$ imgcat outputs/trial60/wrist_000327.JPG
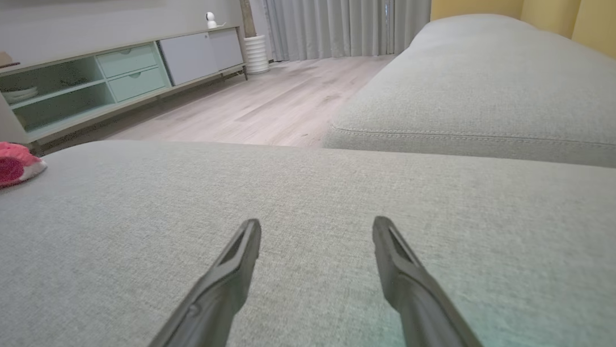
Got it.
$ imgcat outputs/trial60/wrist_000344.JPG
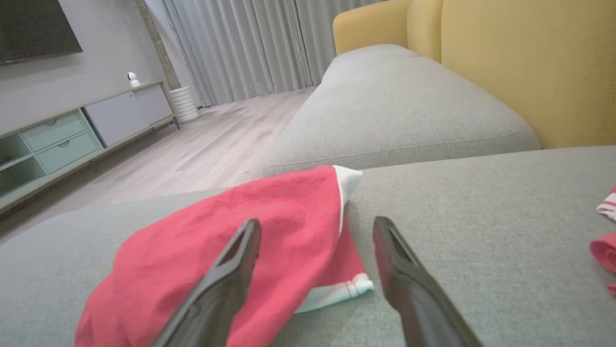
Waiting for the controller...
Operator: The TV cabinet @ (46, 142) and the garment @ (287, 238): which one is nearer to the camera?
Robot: the garment
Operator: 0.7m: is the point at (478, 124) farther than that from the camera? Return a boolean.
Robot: false
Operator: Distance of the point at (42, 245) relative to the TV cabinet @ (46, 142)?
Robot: approximately 1.89m
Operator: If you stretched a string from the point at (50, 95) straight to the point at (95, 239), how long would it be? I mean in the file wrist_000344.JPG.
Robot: approximately 2.55m
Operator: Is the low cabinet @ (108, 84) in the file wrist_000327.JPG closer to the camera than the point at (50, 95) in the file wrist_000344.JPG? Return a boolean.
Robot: true
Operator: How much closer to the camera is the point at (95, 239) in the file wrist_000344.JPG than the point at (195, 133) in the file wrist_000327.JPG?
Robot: 1.32m
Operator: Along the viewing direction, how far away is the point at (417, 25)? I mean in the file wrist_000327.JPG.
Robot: approximately 3.06m
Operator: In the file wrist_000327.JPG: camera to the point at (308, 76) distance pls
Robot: approximately 2.71m
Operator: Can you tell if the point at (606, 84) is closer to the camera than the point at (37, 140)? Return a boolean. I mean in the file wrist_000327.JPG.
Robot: true
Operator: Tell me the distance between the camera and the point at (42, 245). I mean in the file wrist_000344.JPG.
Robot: approximately 0.39m
